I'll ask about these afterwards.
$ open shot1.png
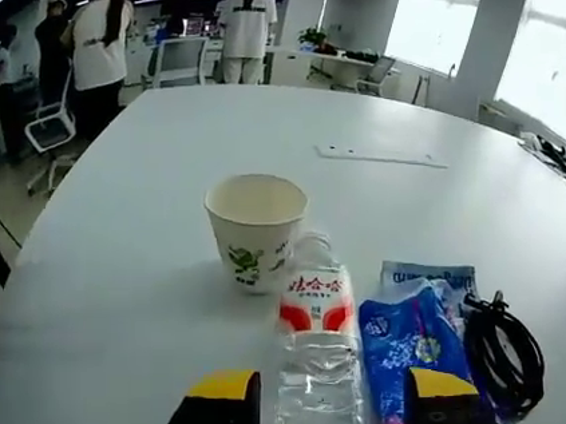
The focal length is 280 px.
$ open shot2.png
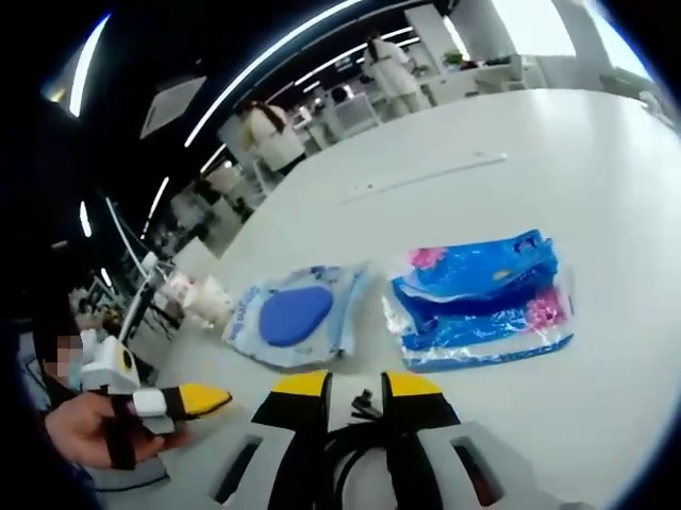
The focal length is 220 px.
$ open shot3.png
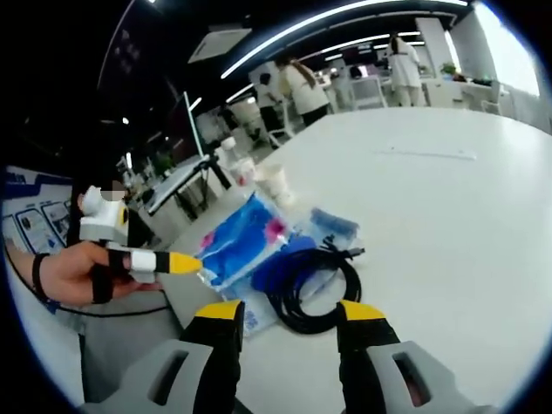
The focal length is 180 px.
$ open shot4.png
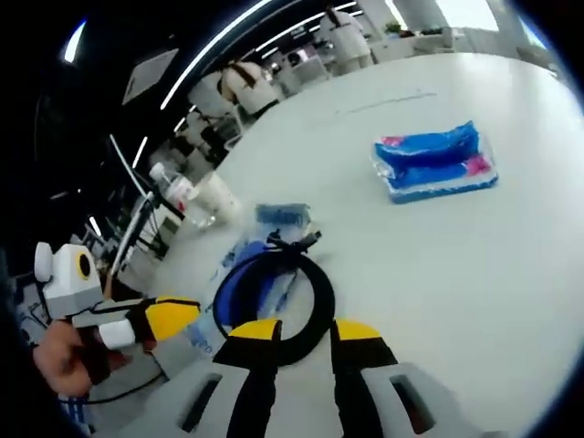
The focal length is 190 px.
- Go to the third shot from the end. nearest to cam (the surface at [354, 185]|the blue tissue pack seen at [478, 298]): blue tissue pack seen at [478, 298]
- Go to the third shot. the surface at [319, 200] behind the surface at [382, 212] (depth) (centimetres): 10
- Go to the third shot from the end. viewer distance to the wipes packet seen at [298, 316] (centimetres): 23
